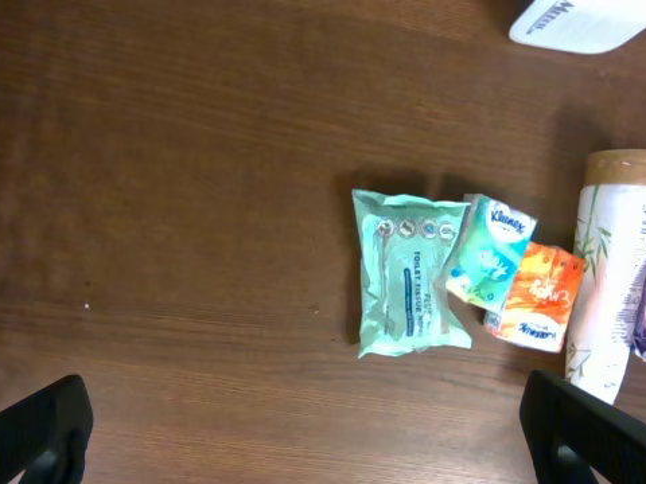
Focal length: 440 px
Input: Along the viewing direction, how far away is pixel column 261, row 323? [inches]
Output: about 12.9 in
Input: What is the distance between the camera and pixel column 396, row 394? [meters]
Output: about 0.343 m
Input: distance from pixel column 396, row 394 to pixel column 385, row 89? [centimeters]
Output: about 23.6 cm
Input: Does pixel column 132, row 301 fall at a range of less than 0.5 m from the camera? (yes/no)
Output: yes
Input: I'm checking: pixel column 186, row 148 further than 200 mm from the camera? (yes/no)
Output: yes
